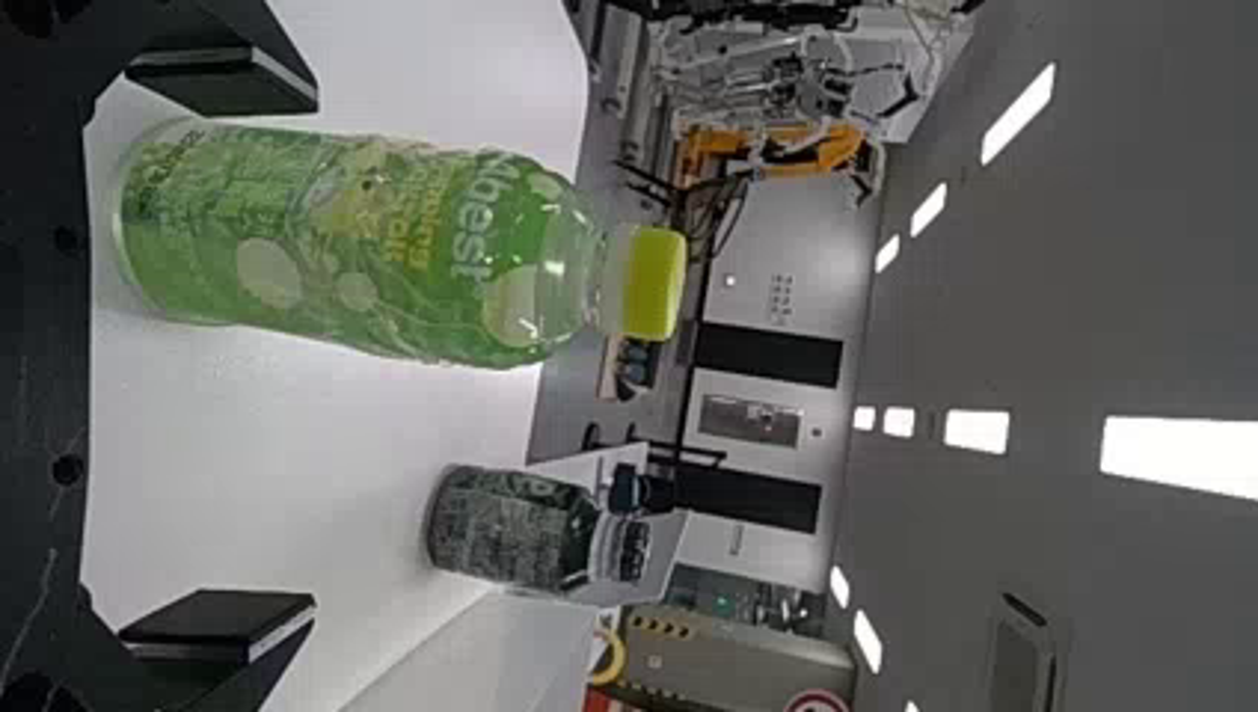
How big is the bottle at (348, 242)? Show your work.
Real span: about 15.3 cm
Endpoints: (117, 215), (680, 282)
Span in the image = sqrt((680 - 117)^2 + (282 - 215)^2) = 567 px
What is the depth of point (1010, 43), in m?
5.301
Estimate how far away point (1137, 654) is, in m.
2.636
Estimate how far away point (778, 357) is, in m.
8.471
